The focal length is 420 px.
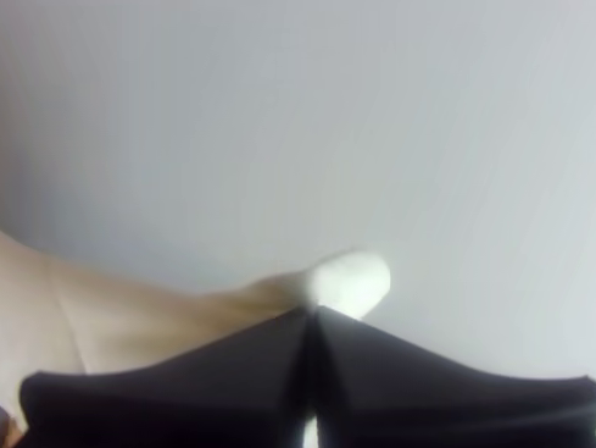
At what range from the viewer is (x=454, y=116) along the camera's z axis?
47.7cm

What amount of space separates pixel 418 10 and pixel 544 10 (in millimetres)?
155

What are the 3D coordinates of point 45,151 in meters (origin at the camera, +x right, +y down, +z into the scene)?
(-0.447, -0.122, 0.636)

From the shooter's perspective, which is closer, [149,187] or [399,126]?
[399,126]

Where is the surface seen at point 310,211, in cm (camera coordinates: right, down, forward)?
(1.6, -1.6, 56.3)

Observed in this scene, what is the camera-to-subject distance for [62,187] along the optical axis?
0.649 meters

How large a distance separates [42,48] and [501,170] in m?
0.742

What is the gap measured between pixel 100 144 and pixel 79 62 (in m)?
0.139

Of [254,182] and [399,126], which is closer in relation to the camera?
[399,126]

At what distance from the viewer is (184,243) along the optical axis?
623mm

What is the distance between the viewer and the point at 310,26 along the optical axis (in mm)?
479

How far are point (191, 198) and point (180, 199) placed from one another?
0.062ft

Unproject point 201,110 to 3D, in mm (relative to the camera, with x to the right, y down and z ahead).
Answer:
(-132, -154, 547)

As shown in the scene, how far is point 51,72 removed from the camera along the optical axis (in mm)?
583

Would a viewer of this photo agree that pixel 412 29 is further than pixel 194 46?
No

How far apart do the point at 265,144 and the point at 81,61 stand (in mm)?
338

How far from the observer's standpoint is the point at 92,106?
22.96 inches

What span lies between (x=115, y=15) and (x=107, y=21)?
0.016 meters

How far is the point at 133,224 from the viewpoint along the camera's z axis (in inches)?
24.98

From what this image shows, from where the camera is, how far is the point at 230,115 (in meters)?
0.540

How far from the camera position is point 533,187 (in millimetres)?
479
